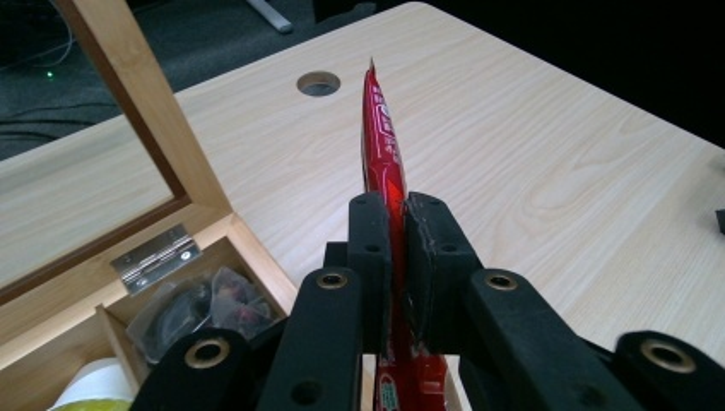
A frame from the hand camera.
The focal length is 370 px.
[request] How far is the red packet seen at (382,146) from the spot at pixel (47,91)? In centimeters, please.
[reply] 189.6 cm
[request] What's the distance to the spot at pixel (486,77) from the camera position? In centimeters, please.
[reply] 43.9 cm
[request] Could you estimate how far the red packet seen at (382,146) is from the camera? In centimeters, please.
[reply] 10.7 cm
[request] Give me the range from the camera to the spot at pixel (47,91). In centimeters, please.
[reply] 145.9 cm
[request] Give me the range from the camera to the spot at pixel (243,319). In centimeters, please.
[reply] 18.8 cm
